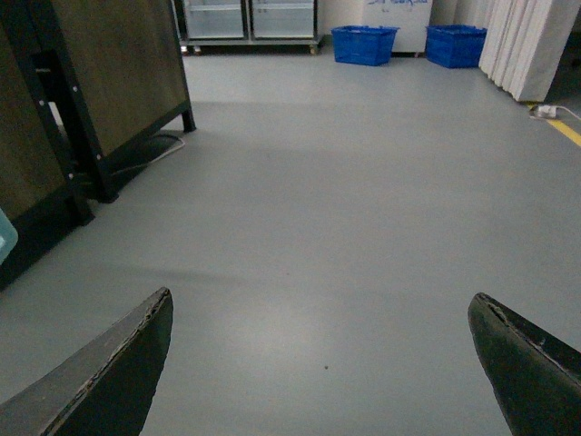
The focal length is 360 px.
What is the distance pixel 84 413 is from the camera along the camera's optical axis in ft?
0.21

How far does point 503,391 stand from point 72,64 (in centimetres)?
122.6

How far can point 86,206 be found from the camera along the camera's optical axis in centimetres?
107.9

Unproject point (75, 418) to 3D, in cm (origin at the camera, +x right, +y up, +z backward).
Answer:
(-3.7, -3.4, -6.2)

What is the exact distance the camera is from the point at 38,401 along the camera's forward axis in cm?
6.1

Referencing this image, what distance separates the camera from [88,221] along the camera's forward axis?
1077 mm

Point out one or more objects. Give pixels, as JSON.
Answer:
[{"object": "dark-framed wooden panel", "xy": [100, 82]}, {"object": "grey floor", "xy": [345, 200]}, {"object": "white curtain", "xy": [531, 45]}]

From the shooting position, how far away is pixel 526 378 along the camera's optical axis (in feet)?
0.26

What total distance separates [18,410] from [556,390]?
98 mm

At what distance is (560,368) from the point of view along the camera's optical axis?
0.07m

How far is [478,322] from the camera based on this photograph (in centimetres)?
9.4

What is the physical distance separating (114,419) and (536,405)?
88 millimetres

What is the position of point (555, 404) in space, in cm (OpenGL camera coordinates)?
(5.2, -3.6, -7.1)

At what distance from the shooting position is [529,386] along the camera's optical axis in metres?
0.08

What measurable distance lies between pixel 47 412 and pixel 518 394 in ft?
0.31
